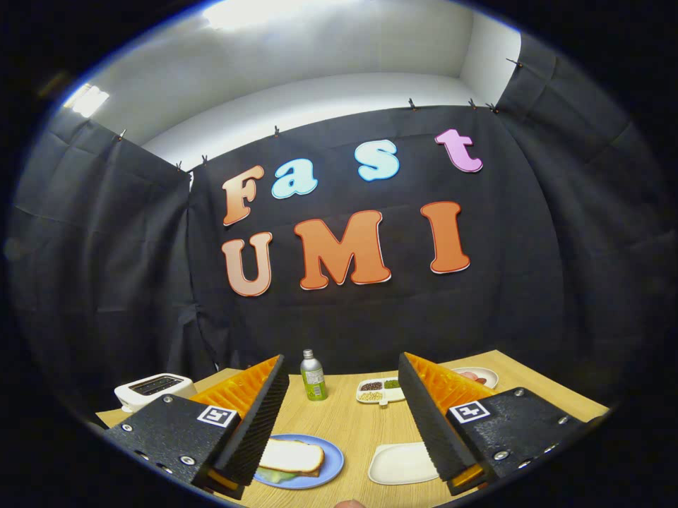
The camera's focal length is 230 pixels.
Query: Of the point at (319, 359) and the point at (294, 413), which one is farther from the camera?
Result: The point at (319, 359)
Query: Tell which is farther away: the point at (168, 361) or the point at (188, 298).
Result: The point at (188, 298)
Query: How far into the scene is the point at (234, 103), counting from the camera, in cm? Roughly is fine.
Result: Roughly 153 cm
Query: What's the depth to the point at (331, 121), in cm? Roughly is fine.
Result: Roughly 107 cm
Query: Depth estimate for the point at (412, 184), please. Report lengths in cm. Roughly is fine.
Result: Roughly 89 cm
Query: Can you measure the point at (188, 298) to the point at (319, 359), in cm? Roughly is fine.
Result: Roughly 82 cm
